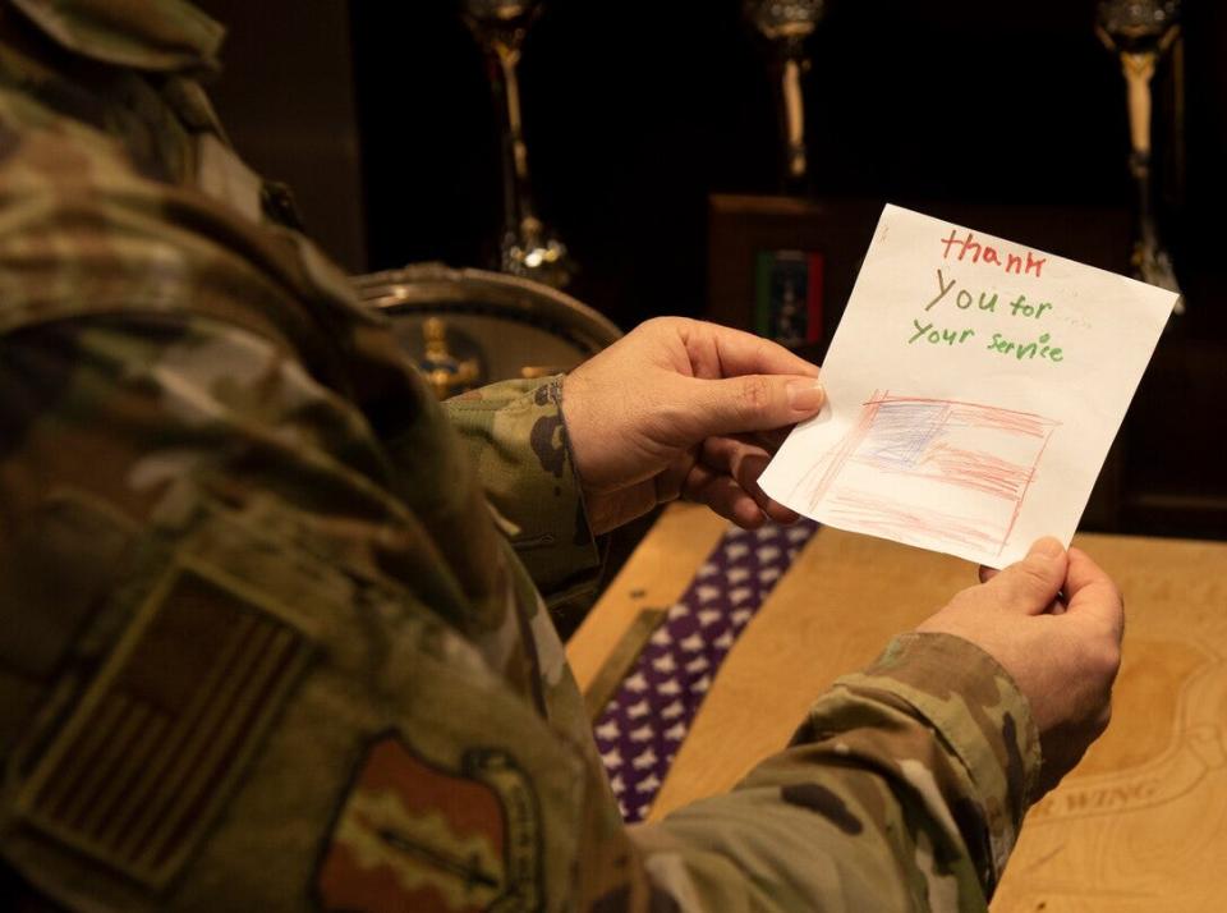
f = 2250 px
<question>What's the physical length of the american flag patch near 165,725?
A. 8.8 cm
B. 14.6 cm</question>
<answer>A. 8.8 cm</answer>
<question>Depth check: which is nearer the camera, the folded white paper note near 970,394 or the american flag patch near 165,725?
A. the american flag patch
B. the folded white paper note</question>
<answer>A. the american flag patch</answer>
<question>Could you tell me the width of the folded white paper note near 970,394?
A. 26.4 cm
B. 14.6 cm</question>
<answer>B. 14.6 cm</answer>
